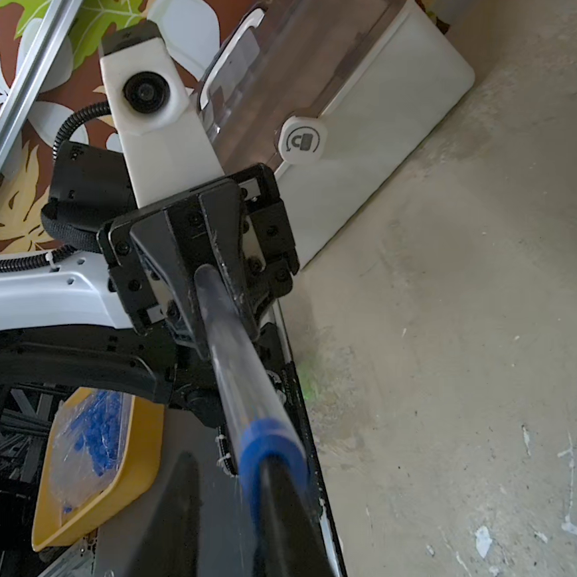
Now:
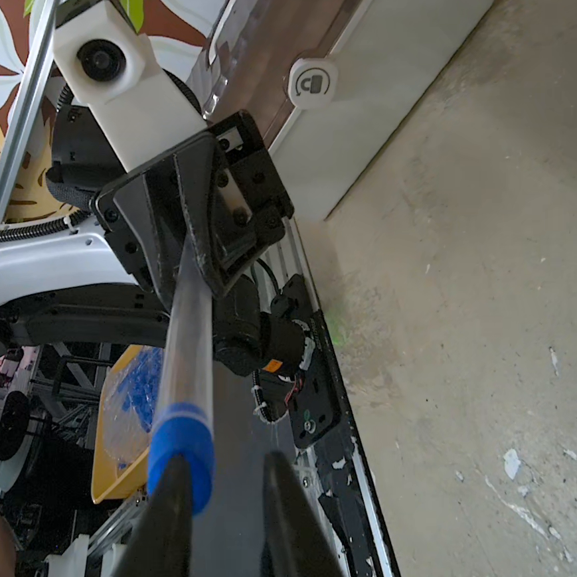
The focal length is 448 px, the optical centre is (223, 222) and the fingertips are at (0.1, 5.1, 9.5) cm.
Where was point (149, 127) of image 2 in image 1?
[170, 165]
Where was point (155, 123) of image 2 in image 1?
[177, 161]
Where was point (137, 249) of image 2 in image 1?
[142, 287]
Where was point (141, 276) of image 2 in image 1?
[137, 317]
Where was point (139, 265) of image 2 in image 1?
[141, 304]
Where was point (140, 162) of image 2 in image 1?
[155, 199]
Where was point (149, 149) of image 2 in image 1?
[166, 187]
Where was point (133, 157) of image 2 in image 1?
[149, 193]
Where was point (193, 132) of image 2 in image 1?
[214, 176]
